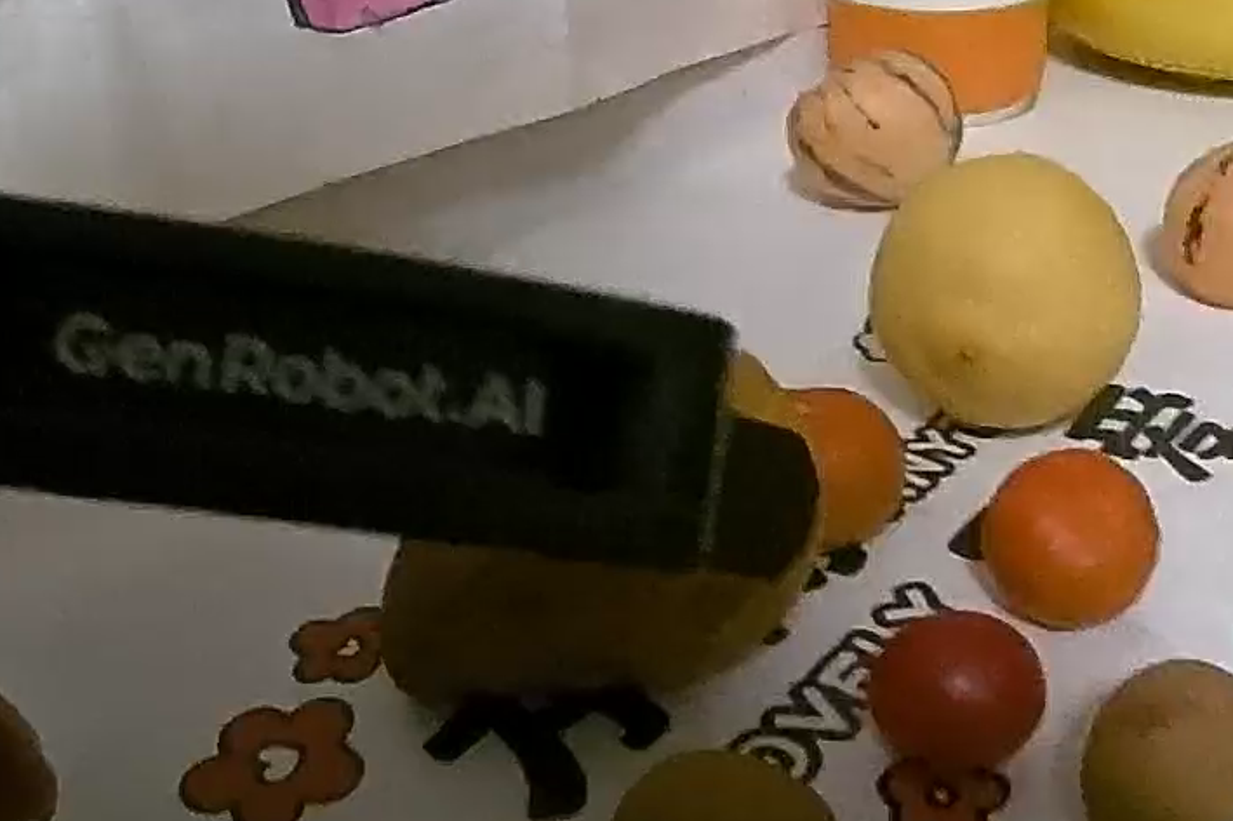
Would you say the yellow round fruit near (1006,272) is wider than 0.025 m? (yes/no)

Yes.

